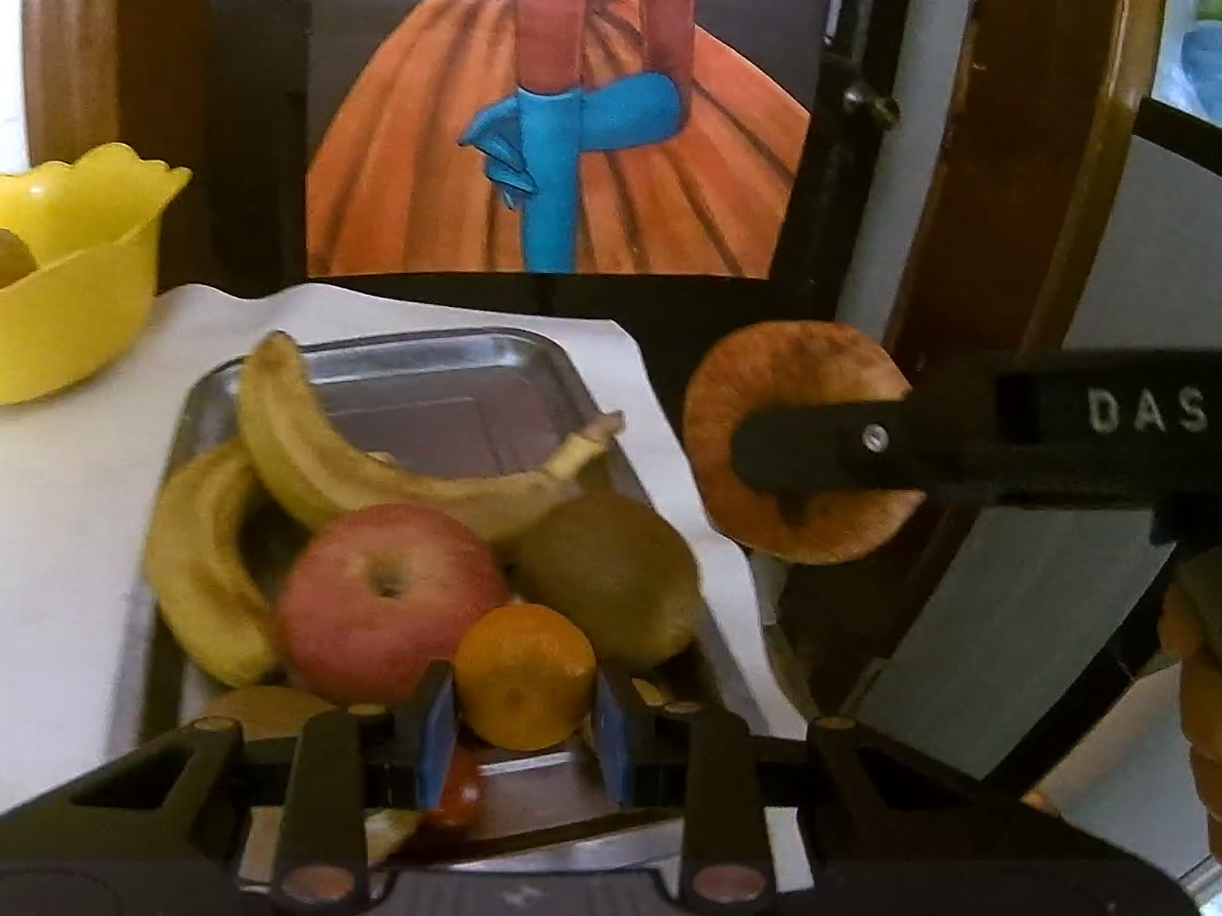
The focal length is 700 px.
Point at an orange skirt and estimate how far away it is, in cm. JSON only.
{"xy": [401, 198], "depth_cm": 67.4}
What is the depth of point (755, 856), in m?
0.063
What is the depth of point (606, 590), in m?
0.212
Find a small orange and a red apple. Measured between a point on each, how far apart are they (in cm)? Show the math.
Small orange: at (521, 671), depth ≈ 13.3 cm
Red apple: at (380, 599), depth ≈ 18.6 cm
Difference across the image ≈ 3.9 cm
Depth difference = 18.6 - 13.3 = 5.3 cm
Total distance = sqrt(difference across the image^2 + depth difference^2) = sqrt(3.9^2 + 5.3^2) = 6.6 cm
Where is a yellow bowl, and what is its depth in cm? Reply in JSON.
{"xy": [28, 339], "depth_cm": 28.4}
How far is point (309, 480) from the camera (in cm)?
24.3
